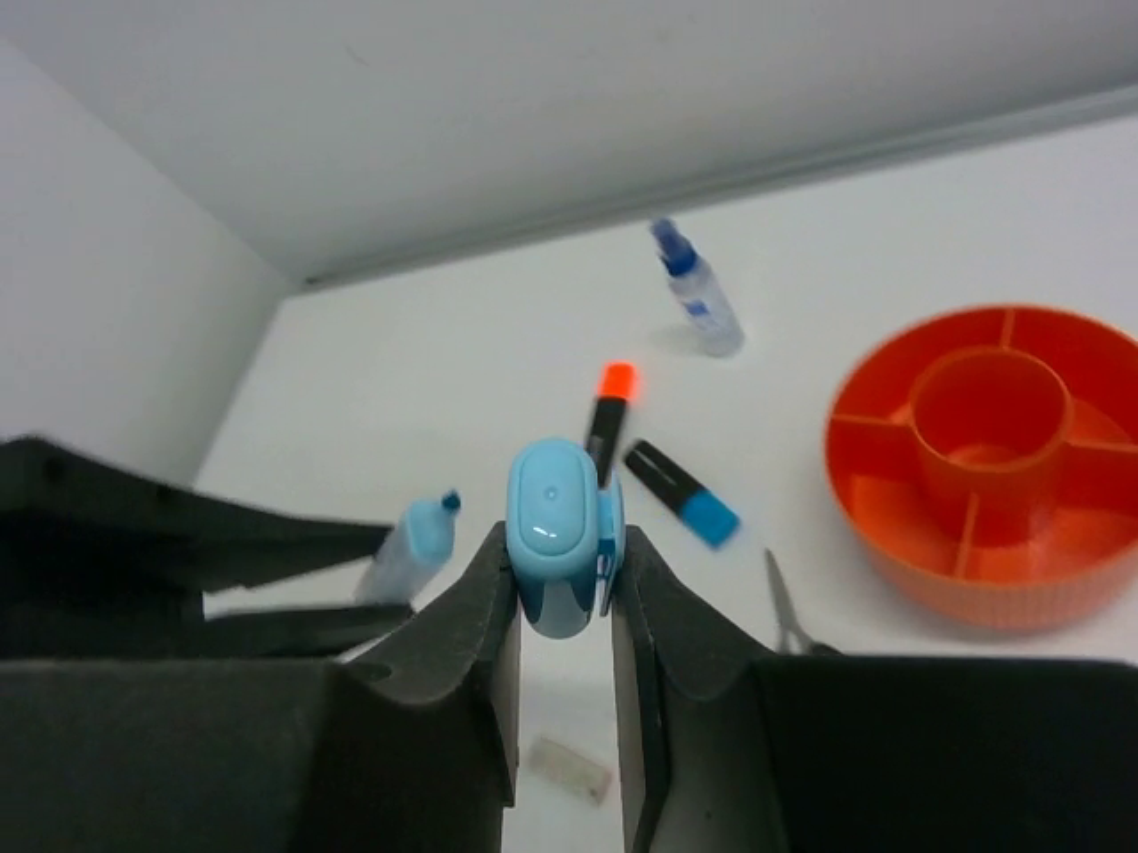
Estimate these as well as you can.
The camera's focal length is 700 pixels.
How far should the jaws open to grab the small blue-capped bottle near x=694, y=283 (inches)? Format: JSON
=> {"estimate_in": 1.2}
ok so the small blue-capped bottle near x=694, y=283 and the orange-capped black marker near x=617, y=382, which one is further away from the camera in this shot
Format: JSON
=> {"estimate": "orange-capped black marker"}
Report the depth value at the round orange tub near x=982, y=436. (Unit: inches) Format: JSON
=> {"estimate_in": 13.9}
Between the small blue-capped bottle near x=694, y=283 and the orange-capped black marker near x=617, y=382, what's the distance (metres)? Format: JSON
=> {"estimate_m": 0.112}
